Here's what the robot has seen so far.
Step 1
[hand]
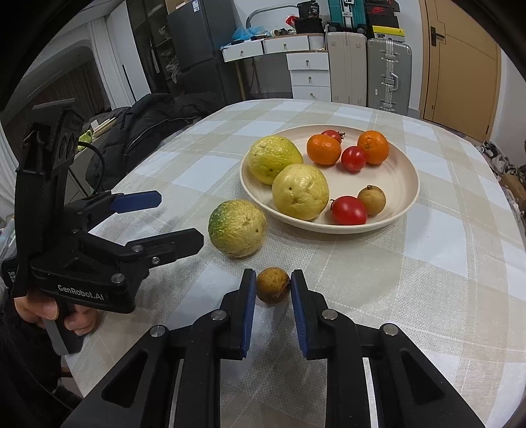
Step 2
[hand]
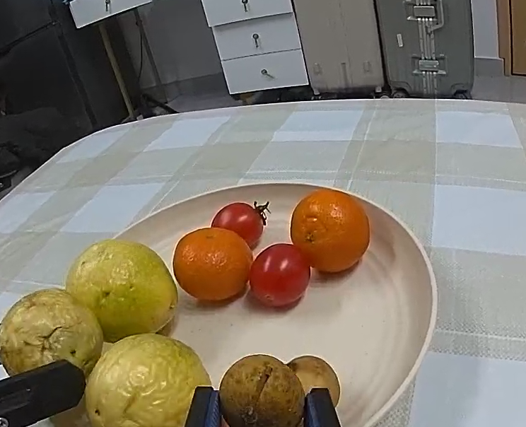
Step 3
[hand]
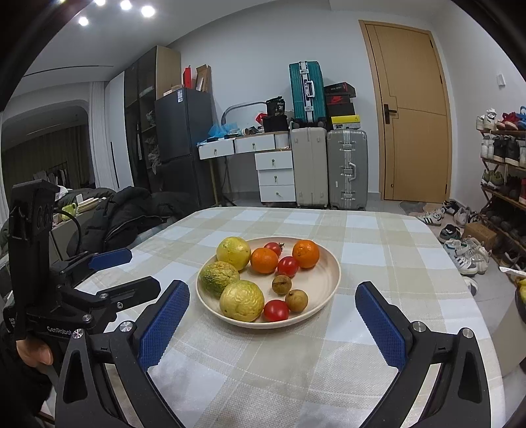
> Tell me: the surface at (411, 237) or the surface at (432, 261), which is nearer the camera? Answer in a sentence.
The nearer to the camera, of the surface at (411, 237) and the surface at (432, 261), is the surface at (432, 261).
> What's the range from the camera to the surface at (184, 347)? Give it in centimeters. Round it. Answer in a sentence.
Along the camera's viewing axis, the surface at (184, 347) is 18 centimeters out.
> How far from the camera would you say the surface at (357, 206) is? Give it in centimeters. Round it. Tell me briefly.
The surface at (357, 206) is at a depth of 171 centimeters.
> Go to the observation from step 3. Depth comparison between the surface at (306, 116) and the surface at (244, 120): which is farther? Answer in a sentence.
Of the surface at (306, 116) and the surface at (244, 120), the more distant from the viewpoint is the surface at (244, 120).
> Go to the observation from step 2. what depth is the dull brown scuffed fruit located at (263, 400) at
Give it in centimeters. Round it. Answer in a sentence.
The dull brown scuffed fruit located at (263, 400) has a depth from the camera of 10 centimeters.
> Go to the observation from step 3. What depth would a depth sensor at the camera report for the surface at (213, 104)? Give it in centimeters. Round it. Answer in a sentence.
Along the camera's viewing axis, the surface at (213, 104) is 223 centimeters out.
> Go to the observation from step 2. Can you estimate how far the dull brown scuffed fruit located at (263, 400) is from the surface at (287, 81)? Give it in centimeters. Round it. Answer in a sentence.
The Euclidean distance from the surface at (287, 81) to the dull brown scuffed fruit located at (263, 400) measures 181 centimeters.
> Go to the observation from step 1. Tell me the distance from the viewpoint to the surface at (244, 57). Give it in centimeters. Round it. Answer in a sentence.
The z-distance from the camera to the surface at (244, 57) is 137 centimeters.
